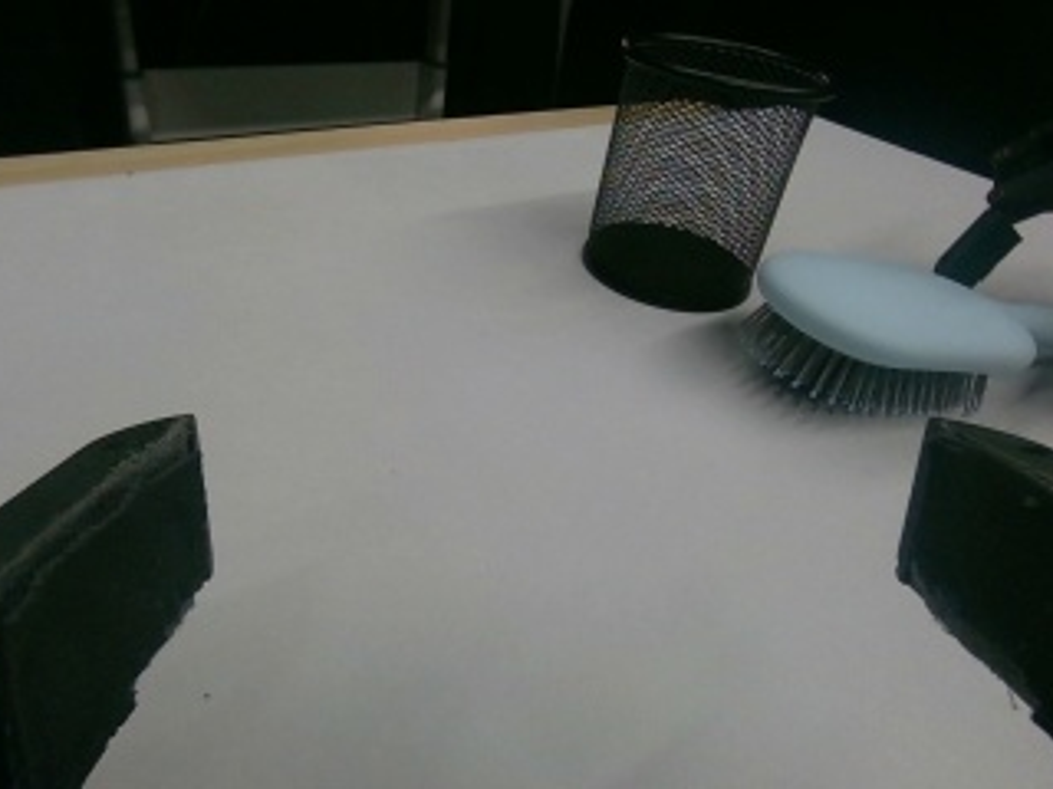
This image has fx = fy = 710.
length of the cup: 12.1 cm
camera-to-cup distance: 27.0 cm
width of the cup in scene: 7.5 cm
